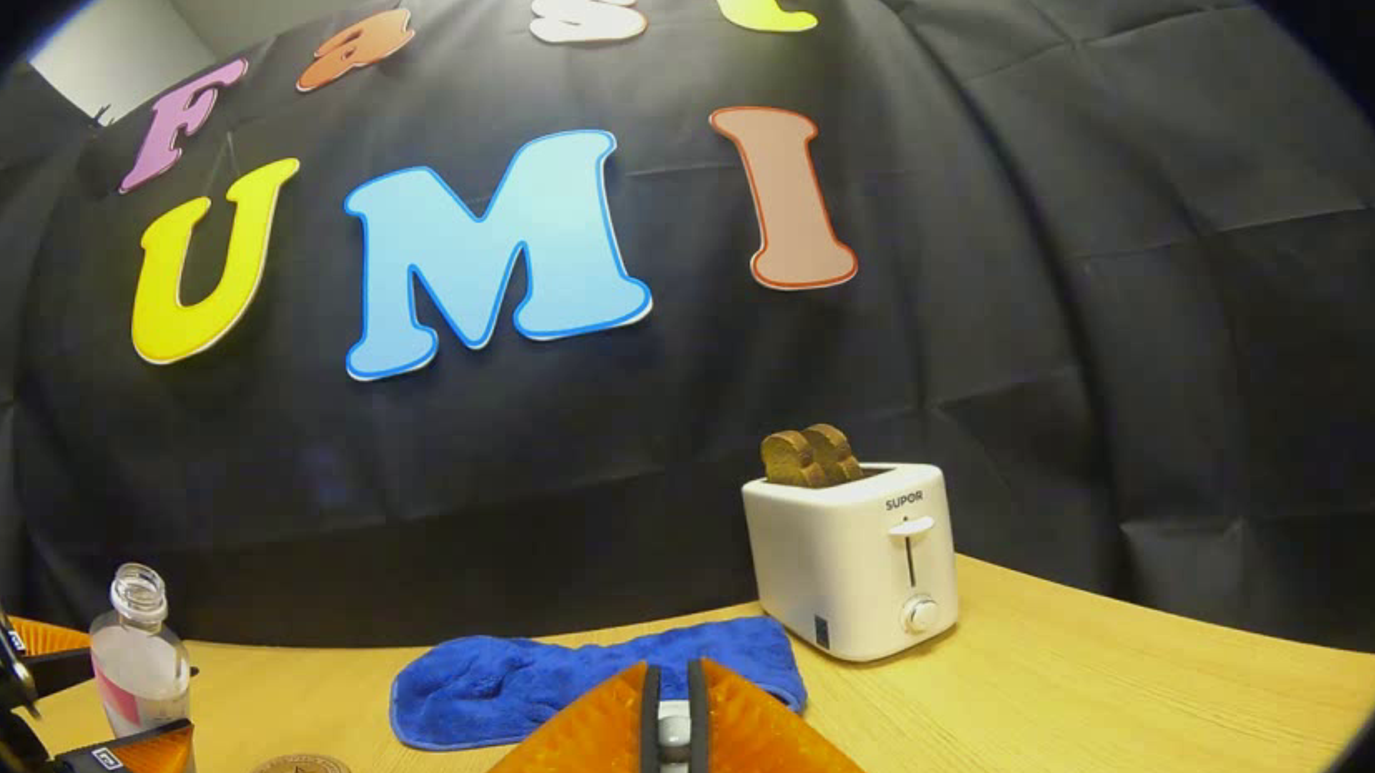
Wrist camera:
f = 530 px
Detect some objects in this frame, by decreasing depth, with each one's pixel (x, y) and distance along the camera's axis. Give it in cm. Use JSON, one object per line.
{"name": "brown letter I", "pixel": [800, 248], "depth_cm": 53.8}
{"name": "blue letter M", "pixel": [549, 206], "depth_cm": 49.1}
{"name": "white toaster", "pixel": [863, 569], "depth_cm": 29.4}
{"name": "blue cloth", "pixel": [468, 692], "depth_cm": 29.2}

